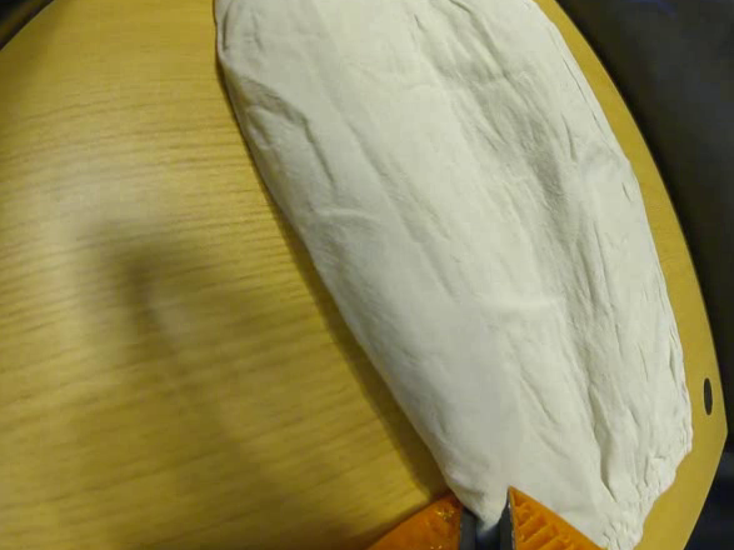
Taking depth into account, the spot at (553, 100) and the spot at (315, 178) are 17.2cm apart.
Between the spot at (454, 525) and the spot at (675, 256), the one that lies farther from the camera is the spot at (675, 256).
Measured from the camera, the spot at (564, 225) is 19.4cm away.
The spot at (454, 525) lies at a distance from the spot at (675, 256) of about 49.7cm.
